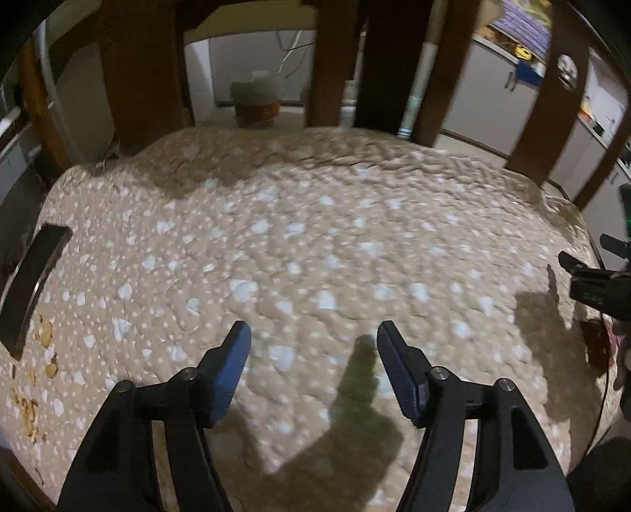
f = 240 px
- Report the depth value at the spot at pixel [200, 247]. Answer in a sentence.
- From the viewpoint of this photo, the spot at pixel [200, 247] is 0.163 m away.
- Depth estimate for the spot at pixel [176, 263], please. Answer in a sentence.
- The spot at pixel [176, 263] has a depth from the camera of 0.153 m.
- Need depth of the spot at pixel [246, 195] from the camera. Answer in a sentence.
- The spot at pixel [246, 195] appears at a camera distance of 0.196 m.
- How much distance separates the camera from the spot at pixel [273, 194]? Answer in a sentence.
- By my estimate, the spot at pixel [273, 194] is 0.197 m from the camera.
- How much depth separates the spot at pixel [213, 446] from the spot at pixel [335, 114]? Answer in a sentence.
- Compared with the spot at pixel [213, 446], the spot at pixel [335, 114] is farther from the lens by 0.091 m.
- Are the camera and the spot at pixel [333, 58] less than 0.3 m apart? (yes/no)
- yes
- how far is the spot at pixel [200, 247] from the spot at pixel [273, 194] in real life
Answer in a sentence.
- Measured in 3D, the distance from the spot at pixel [273, 194] to the spot at pixel [200, 247] is 0.075 m.
